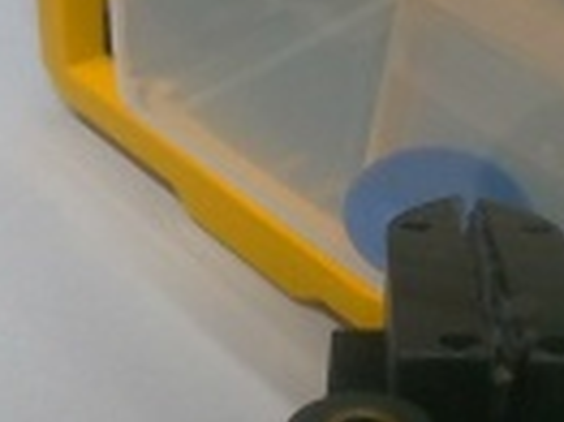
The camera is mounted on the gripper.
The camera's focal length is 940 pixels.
Query: Estimate the distance between the camera and the spot at 105,53. A rough figure will do.
Result: 0.33 meters.
Query: So how far away from us is the spot at 45,363 in this picture? A rough figure will do.
Result: 0.26 meters.
Query: Is the spot at 505,355 more in the foreground than the spot at 221,243? Write 1 for yes and 0 for no.
Result: 1
Query: Which is nearer to us in this shot, the spot at 10,114 or the spot at 105,385?
Result: The spot at 105,385.
Query: What depth does the camera see the spot at 109,251 at? A rough figure will do.
Result: 0.29 meters.
